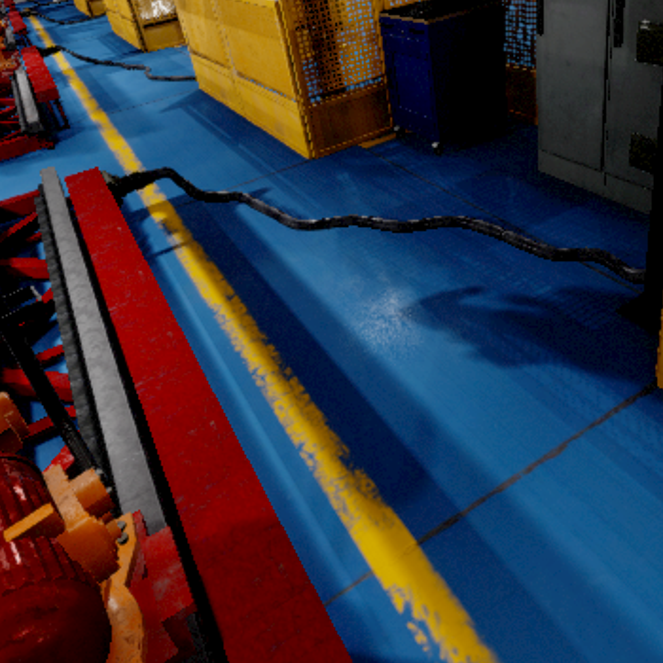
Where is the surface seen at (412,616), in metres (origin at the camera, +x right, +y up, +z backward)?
(0.30, -0.99, -2.30)

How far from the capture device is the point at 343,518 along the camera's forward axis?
8.78 feet

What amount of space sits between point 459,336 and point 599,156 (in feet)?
6.17

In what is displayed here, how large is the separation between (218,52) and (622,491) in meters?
6.83

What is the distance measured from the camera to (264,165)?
595 centimetres

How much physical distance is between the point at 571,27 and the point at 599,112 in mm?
615

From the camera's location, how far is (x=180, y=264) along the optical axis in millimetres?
4667

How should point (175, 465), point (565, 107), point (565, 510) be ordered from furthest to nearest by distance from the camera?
point (565, 107) → point (565, 510) → point (175, 465)

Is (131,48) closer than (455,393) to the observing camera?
No

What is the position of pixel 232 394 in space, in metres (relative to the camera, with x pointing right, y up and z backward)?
(-0.52, -0.31, -3.41)

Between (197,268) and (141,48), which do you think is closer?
(197,268)

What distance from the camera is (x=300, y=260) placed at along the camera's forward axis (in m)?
4.38

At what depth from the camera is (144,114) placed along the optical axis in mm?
8200

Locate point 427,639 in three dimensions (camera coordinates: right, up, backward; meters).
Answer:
(0.34, -1.03, -2.24)

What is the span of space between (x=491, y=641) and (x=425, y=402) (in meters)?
1.13

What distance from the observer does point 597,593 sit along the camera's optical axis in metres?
2.21

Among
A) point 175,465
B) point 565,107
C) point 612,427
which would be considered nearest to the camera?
point 175,465

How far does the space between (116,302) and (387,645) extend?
6.60ft

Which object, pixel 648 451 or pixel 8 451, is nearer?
pixel 8 451

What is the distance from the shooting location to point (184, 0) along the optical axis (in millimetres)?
7693

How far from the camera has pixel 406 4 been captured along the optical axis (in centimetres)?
525

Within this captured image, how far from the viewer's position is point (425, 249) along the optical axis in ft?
13.7

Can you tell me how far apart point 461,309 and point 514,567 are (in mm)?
1589
